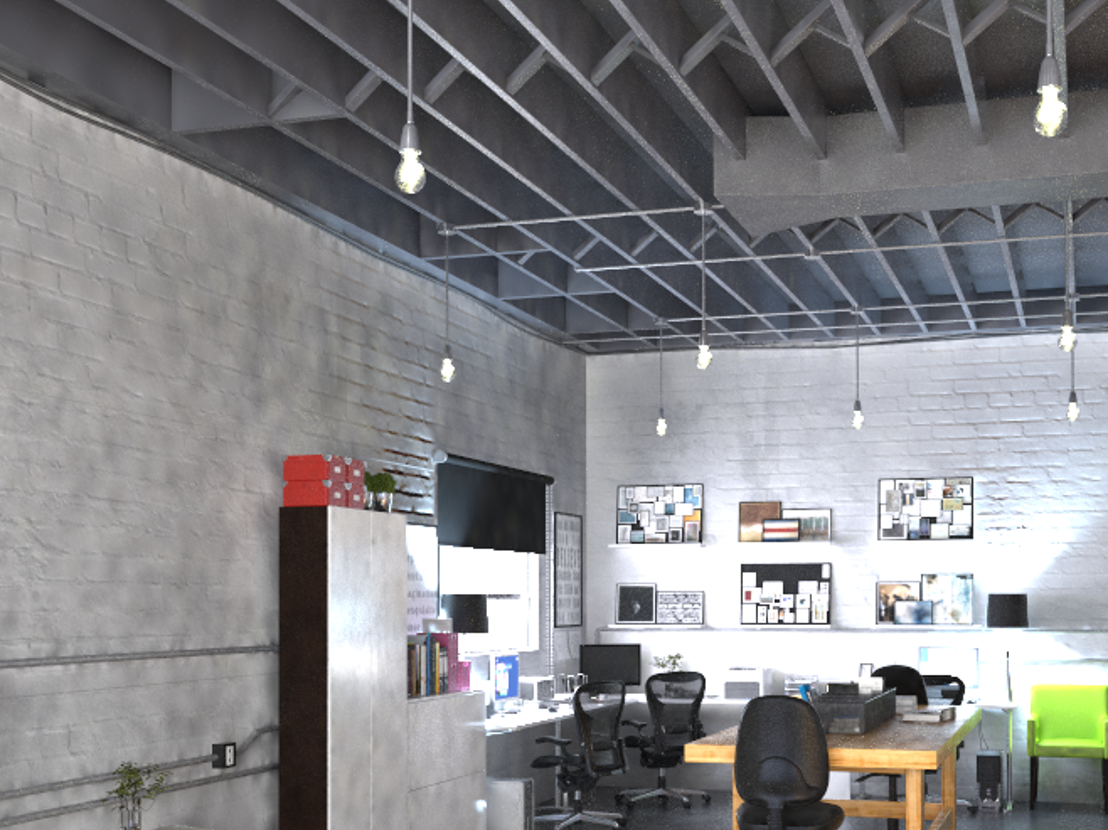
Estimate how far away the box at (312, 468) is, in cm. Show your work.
Edges: (283, 468), (348, 468)
Real size: about 33.4 cm
Size in the image = 348 - 283 = 65 px
Focal length: about 1490 px
Depth = focal length * real size / size in the image = 1490 * 33.4 / 65 = 765.6 cm
